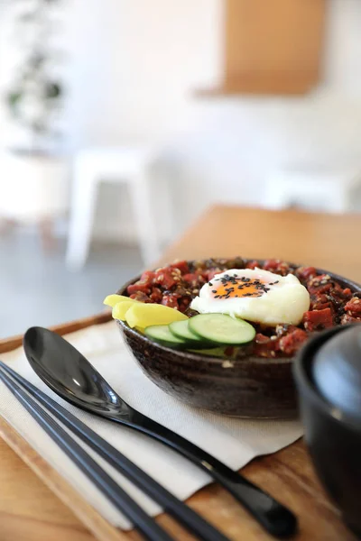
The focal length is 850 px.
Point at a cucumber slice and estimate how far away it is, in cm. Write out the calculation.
Position in the image: (221, 328)
Opposite edges: (189, 323), (254, 334)
Size in the image = sqrt((254 - 189)^2 + (334 - 323)^2) = 66 px
True size: about 3.5 cm
Distance from the camera = focal length * true size / size in the image = 850 * 3.5 / 66 = 45.1 cm
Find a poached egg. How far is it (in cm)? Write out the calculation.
Position in the image: (254, 297)
Opposite edges: (193, 298), (309, 300)
Size in the image = sqrt((309 - 193)^2 + (300 - 298)^2) = 116 px
True size: about 6.7 cm
Distance from the camera = focal length * true size / size in the image = 850 * 6.7 / 116 = 49.1 cm
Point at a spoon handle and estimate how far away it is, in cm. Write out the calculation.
Position in the image: (223, 477)
Opposite edges: (133, 412), (295, 529)
Size in the image = sqrt((295 - 133)^2 + (529 - 412)^2) = 200 px
True size: about 9.6 cm
Distance from the camera = focal length * true size / size in the image = 850 * 9.6 / 200 = 40.8 cm
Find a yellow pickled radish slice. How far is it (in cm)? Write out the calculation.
Position in the image: (152, 315)
Opposite edges: (125, 315), (186, 316)
Size in the image = sqrt((186 - 125)^2 + (316 - 315)^2) = 61 px
True size: about 3.4 cm
Distance from the camera = focal length * true size / size in the image = 850 * 3.4 / 61 = 47.4 cm
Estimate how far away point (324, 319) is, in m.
0.471
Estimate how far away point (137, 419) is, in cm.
45.8
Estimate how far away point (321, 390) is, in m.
0.365
